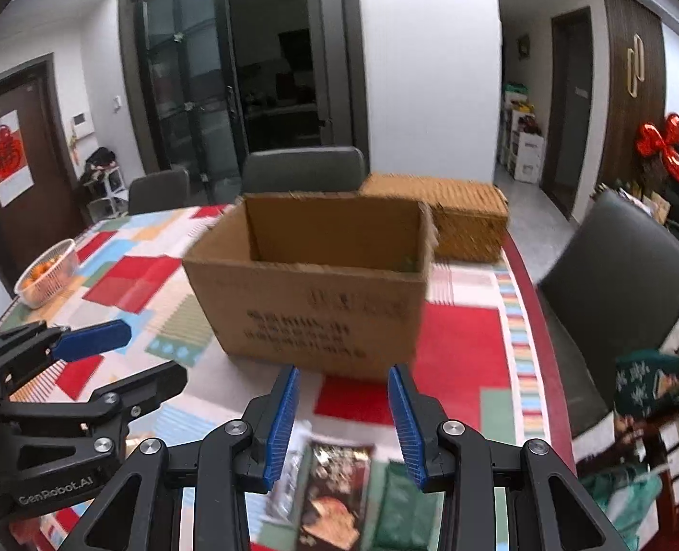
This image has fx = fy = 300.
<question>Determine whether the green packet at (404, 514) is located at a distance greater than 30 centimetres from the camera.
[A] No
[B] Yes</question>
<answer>A</answer>
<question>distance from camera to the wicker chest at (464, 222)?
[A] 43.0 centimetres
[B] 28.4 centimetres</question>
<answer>A</answer>
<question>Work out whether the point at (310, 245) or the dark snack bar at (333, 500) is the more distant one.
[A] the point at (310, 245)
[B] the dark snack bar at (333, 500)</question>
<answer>A</answer>
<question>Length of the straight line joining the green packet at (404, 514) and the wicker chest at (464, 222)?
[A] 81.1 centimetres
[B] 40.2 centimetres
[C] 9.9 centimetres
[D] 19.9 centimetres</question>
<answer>B</answer>
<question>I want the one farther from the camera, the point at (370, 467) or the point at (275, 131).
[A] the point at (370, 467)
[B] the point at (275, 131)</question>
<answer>B</answer>
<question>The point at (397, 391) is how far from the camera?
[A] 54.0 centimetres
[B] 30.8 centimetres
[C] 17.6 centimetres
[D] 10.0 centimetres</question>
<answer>D</answer>
